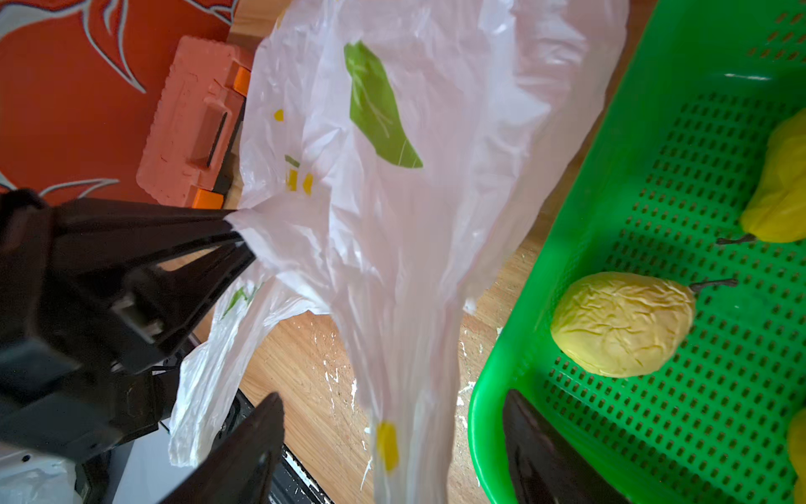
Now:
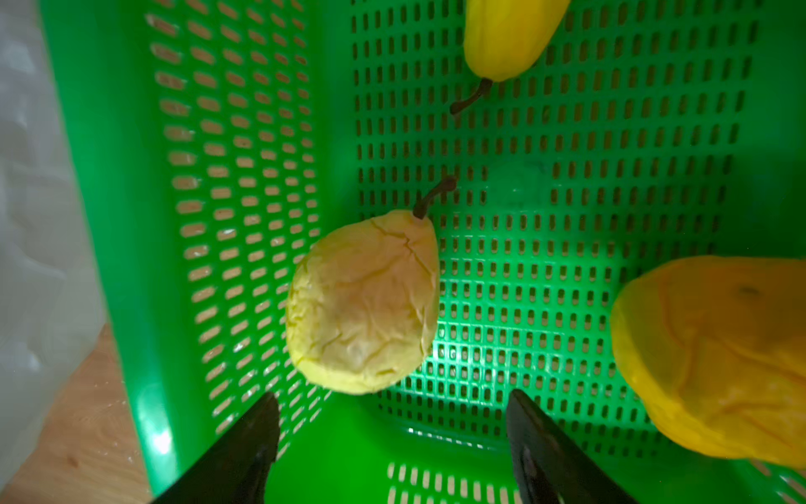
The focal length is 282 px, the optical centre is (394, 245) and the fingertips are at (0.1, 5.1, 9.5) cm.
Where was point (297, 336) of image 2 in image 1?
[588, 316]
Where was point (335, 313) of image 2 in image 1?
[630, 314]
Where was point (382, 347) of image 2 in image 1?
[651, 346]
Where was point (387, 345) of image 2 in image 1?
[654, 347]
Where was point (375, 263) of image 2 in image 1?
[664, 302]
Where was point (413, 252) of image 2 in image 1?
[686, 307]
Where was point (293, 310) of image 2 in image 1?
[589, 301]
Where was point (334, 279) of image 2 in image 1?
[635, 298]
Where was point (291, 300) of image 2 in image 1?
[589, 295]
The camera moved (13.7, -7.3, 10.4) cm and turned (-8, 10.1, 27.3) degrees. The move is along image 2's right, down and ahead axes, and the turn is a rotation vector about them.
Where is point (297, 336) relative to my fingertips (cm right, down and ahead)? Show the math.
Match in image 1: (588, 316)
Lens distortion: small
Without the rotation = (588, 316) rotated by (8, -10.1, -27.3) degrees = (524, 196)
Disparity in x = 524 - 297 = 227 px
Pixels from centre = 524 - 394 = 130 px
Depth = (focal length · move right - pixels from centre · move ahead) / disparity = (282 · 13.7 - 130 · 10.4) / 227 = (3863.4 - 1352) / 227 = 2511.4 / 227 = 11.1 cm
Right of the camera ≈ -3.8 cm
Down from the camera ≈ 3.3 cm
From the fingertips = (right, down, depth) - fingertips = (-3.8, 3.3, 11.1) - (0.1, 5.1, 9.5) = (-3.9, -1.8, 1.6) cm
If I closed now, would that point be between the fingertips? no
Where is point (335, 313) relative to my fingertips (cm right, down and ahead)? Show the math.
Match in image 1: (630, 314)
Lens distortion: small
Without the rotation = (630, 314) rotated by (8, -10.1, -27.3) degrees = (553, 178)
Disparity in x = 553 - 335 = 218 px
Pixels from centre = 553 - 394 = 159 px
Depth = (focal length · move right - pixels from centre · move ahead) / disparity = (282 · 13.7 - 159 · 10.4) / 218 = (3863.4 - 1653.6) / 218 = 2209.8 / 218 = 10.1 cm
Right of the camera ≈ -2.1 cm
Down from the camera ≈ 2.2 cm
From the fingertips = (right, down, depth) - fingertips = (-2.1, 2.2, 10.1) - (0.1, 5.1, 9.5) = (-2.2, -2.9, 0.6) cm
If I closed now, would that point be between the fingertips? no
